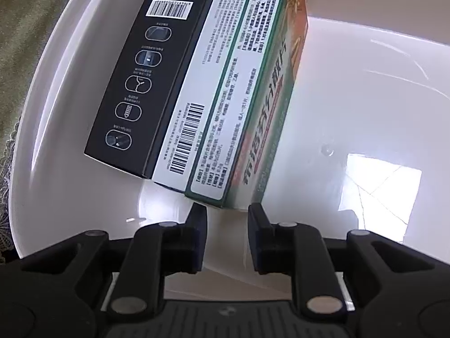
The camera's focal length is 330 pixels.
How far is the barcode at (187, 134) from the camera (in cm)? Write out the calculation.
True size ≈ 3.5 cm
Opposite edges: (175, 173), (198, 104)
Size in the image = √((198 − 175)² + (173 − 104)²) = 73 px
Depth = focal length × true size ÷ size in the image = 330 × 3.5 ÷ 73 = 15.8 cm
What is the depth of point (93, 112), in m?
0.18
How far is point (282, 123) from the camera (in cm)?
21.4
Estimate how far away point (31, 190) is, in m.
0.15
